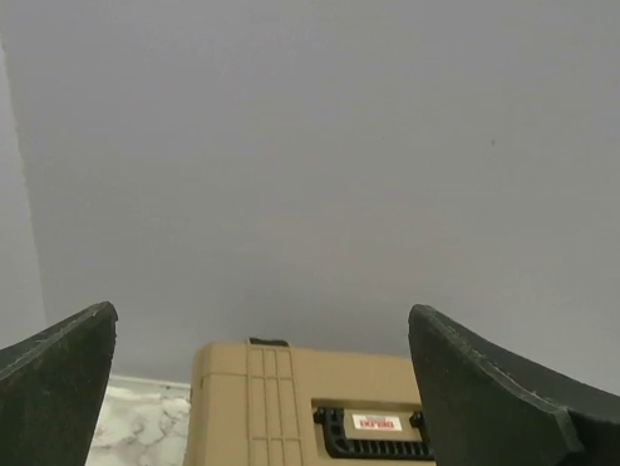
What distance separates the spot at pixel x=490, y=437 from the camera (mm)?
94 millimetres
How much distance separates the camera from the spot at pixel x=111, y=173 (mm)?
620 millimetres
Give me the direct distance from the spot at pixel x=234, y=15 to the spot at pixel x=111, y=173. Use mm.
250 millimetres
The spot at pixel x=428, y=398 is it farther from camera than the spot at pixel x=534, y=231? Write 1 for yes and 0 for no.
0
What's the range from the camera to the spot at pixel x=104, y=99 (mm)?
570 millimetres
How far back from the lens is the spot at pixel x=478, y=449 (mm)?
99 millimetres
